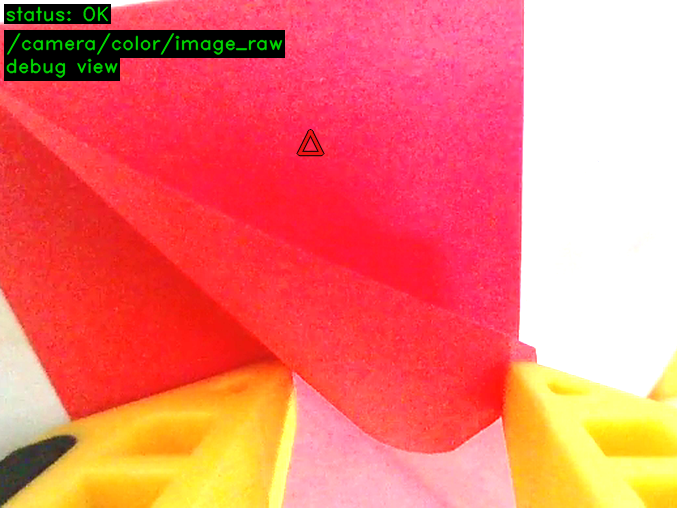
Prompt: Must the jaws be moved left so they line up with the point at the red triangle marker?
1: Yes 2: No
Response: 1

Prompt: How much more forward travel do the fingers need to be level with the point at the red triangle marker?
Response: 1.0 cm

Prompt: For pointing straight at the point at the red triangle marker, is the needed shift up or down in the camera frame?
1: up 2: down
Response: 1

